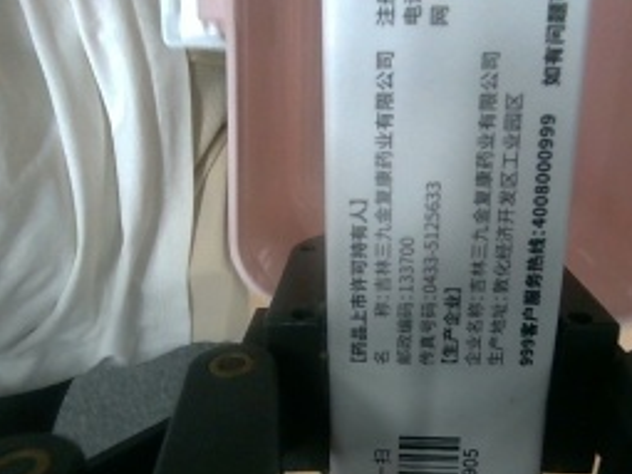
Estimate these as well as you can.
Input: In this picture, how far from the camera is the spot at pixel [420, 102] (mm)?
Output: ~61 mm.
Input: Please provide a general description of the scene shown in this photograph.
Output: A black gripper is positioned around a pale package printed with Chinese text, which runs sideways in the image. A tray with rounded corners lies behind the package, and folds of white fabric are visible on the left.
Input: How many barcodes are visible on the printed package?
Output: There is one barcode visible on the package.
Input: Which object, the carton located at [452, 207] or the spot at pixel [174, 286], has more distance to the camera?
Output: The spot at pixel [174, 286].
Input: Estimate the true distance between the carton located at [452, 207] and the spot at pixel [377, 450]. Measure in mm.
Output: ~36 mm.
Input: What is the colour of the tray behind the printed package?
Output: Pink
